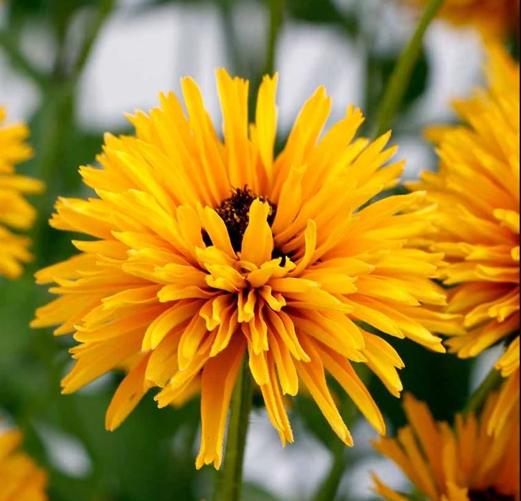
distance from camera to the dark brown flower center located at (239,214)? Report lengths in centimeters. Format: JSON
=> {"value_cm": 34.2}
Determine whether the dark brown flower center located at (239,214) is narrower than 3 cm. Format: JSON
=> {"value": true}
